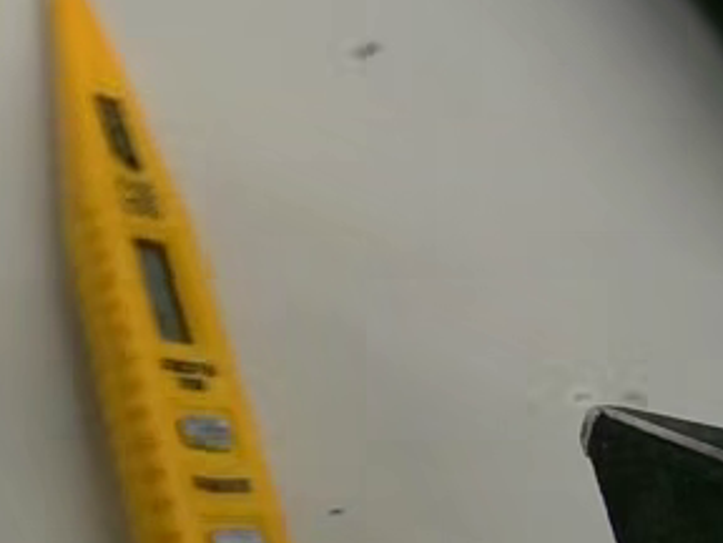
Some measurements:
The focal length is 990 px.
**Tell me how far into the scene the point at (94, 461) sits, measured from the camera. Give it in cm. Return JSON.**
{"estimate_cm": 11.1}

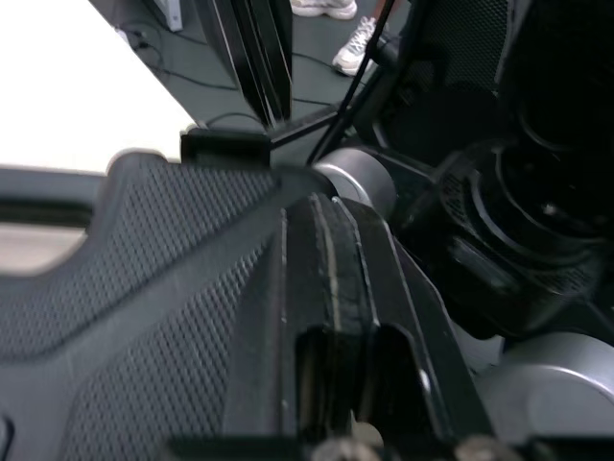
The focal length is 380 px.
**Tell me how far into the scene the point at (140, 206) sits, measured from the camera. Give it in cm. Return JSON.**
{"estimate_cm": 9.8}

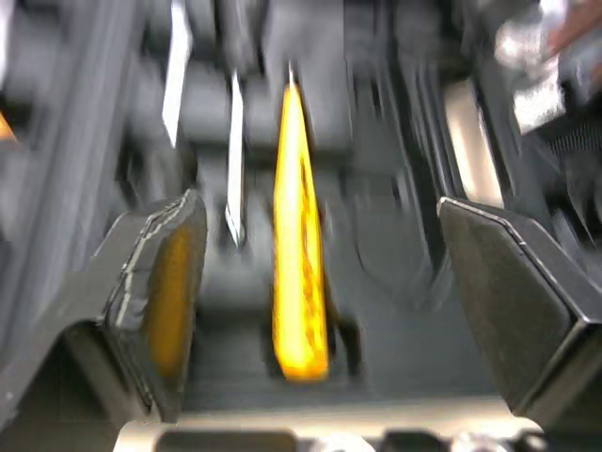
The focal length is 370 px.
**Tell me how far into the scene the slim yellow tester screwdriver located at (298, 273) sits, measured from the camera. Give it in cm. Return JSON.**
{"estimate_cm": 12.9}

